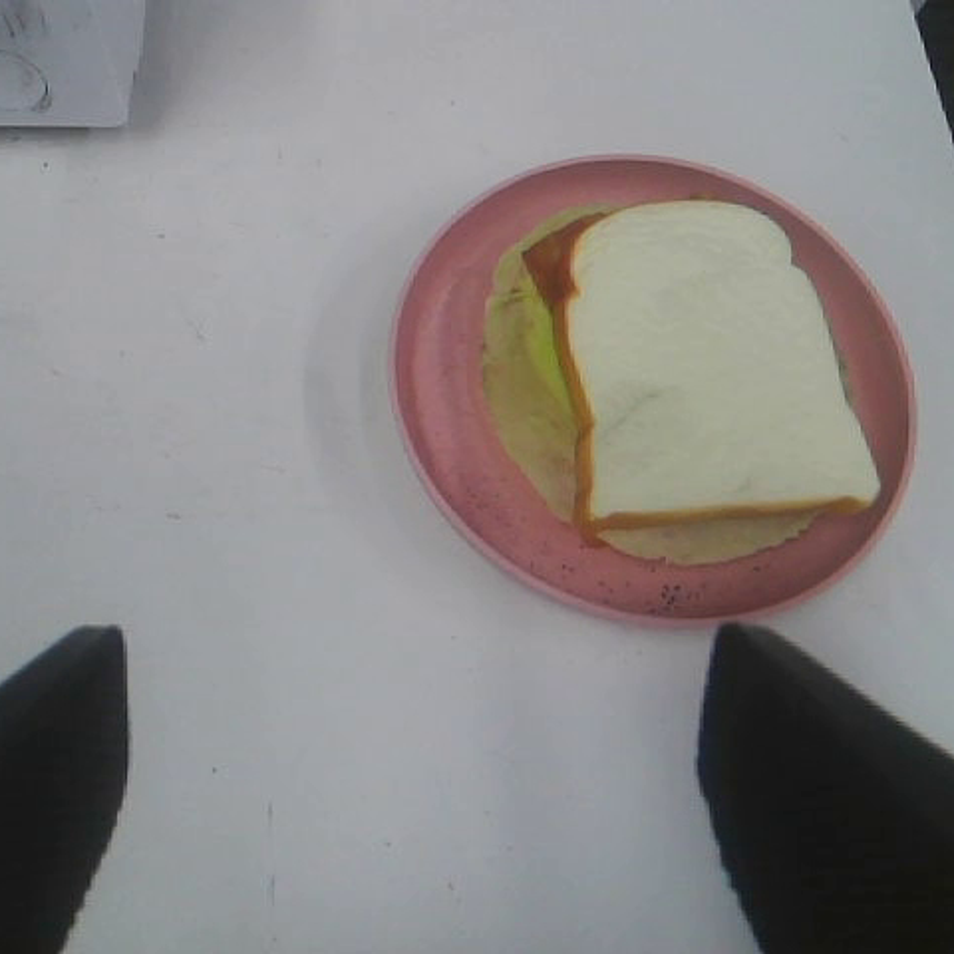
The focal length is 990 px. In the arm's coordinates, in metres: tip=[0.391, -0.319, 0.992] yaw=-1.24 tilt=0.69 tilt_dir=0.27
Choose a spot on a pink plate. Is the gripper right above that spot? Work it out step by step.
Pink plate: at (474, 481)
Going straight down, the gripper lands at: (366, 744)
Error right in the image ~ 0.042 m
Error up in the image ~ 0.101 m
Image right, in the arm's axes = (cos(yaw), sin(yaw)) = (cos(-1.24), sin(-1.24)) = (0.325, -0.946)
Image up, in the arm's axes = (-sin(yaw), cos(yaw)) = (0.946, 0.325)
Move = error right * image right + error up * image up = 0.042 * (0.325, -0.946) + 0.101 * (0.946, 0.325) = (0.109, -0.007) m
New position = tip + move = (0.391, -0.319) + (0.109, -0.007) = (0.500, -0.326) m
Length of the move = sqrt(0.109**2 + (-0.007)**2) = 0.109 m
Lined up (within 0.02 m)? 0.109 >= 0.02, so no
